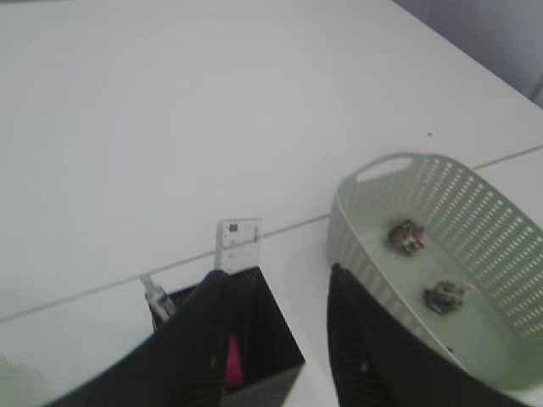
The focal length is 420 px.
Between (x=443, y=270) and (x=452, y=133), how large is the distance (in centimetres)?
24.6

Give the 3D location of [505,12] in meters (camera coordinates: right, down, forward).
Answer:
(0.439, -0.333, 0.793)

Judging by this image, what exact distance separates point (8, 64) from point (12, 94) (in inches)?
2.88

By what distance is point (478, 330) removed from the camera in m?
0.380

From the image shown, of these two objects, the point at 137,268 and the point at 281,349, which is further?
the point at 137,268

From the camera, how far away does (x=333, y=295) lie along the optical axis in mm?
107

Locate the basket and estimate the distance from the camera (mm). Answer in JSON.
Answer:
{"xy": [475, 195], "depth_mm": 400}

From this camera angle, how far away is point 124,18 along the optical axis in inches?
27.64

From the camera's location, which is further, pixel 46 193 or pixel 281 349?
pixel 46 193

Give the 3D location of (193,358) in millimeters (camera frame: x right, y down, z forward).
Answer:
(-14, 31, 76)

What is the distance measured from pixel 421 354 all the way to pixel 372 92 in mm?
600

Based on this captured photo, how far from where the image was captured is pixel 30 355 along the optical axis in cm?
32.3

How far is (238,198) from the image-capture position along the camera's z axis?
1.500 feet

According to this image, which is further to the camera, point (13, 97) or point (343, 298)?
point (13, 97)

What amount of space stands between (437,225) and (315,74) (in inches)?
12.75

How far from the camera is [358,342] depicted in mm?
86

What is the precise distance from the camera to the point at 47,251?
0.385 metres

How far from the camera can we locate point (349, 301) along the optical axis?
0.097 meters
